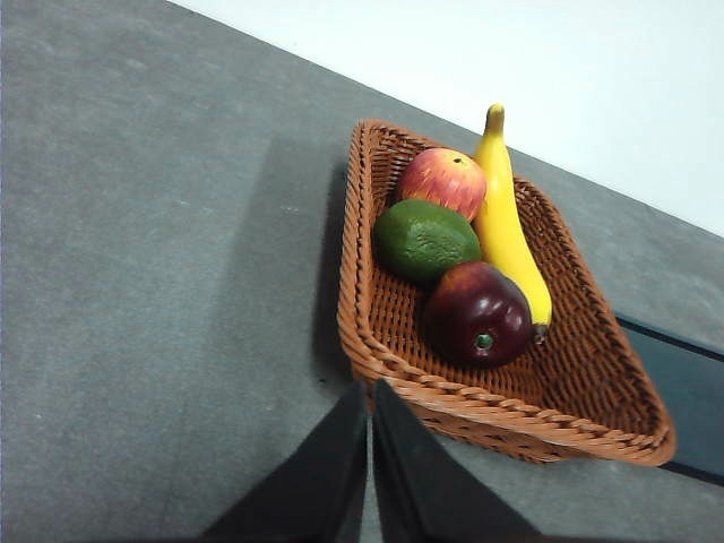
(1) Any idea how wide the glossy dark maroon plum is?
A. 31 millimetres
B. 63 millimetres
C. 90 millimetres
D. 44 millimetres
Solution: B
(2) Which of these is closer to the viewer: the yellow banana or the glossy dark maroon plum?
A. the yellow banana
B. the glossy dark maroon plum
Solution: B
